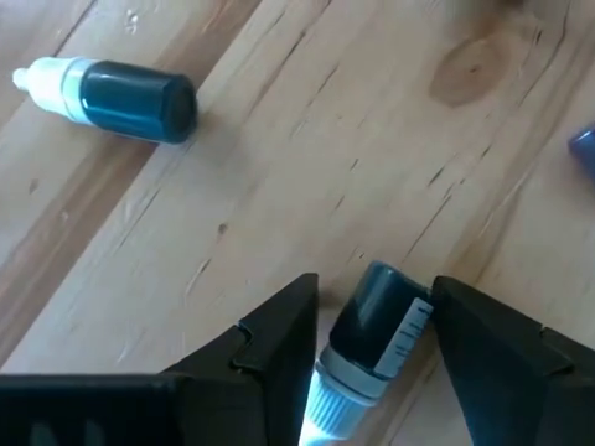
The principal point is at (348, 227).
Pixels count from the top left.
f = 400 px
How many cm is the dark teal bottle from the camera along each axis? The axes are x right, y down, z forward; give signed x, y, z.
(-5.5, -3.0, 9.5)
